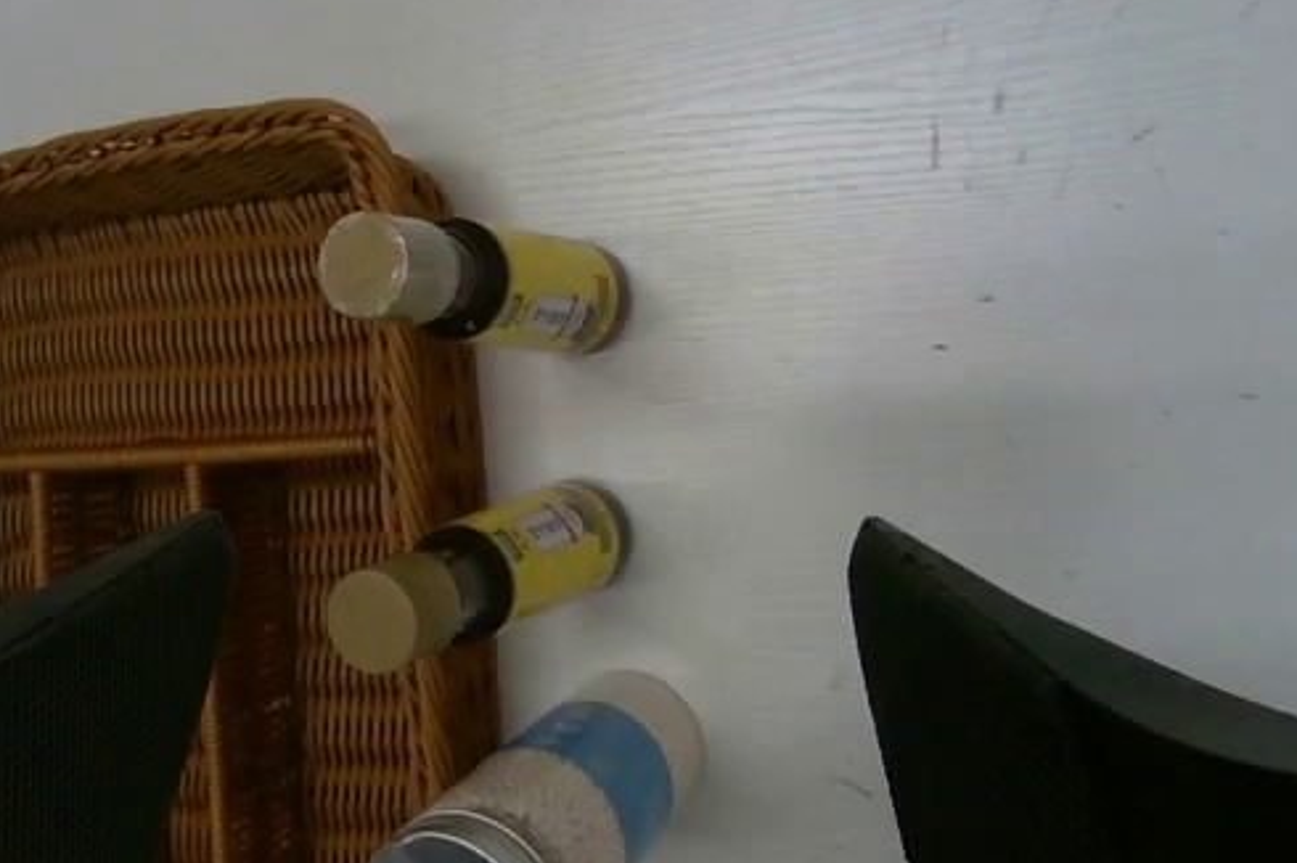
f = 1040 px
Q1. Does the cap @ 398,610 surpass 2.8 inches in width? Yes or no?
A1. no

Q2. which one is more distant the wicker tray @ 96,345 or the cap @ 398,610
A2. The wicker tray is the more distant one.

